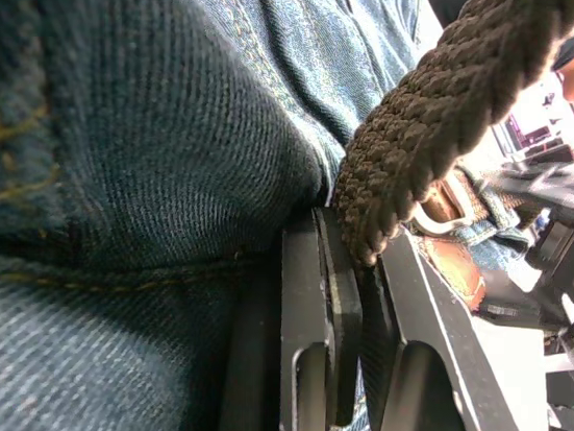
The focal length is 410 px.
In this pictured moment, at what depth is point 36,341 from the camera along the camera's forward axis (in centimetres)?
5.5

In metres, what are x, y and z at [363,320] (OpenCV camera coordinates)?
(0.012, 0.017, 0.066)

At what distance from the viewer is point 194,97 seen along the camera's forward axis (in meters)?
0.058

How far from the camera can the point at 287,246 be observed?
74 millimetres

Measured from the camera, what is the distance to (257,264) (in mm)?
83

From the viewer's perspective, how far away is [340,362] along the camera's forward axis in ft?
0.207

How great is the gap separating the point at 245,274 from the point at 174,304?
1.5cm

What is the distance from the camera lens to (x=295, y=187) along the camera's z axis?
0.081 meters

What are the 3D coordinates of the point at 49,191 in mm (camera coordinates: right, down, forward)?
(-31, -3, 55)

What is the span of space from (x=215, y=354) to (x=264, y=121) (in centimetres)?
4.1

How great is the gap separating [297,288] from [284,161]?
0.078 ft

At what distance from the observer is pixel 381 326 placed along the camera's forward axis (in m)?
0.060

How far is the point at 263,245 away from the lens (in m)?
0.084

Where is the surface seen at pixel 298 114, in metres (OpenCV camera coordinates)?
(0.003, -0.030, 0.124)

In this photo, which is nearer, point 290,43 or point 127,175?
point 127,175

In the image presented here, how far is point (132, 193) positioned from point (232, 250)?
0.91 inches

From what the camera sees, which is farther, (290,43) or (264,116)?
(290,43)

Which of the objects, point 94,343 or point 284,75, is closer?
point 94,343

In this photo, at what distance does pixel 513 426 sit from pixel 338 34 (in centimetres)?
14.5

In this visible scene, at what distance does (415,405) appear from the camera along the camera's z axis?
0.059 meters

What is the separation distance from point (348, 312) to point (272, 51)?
91mm
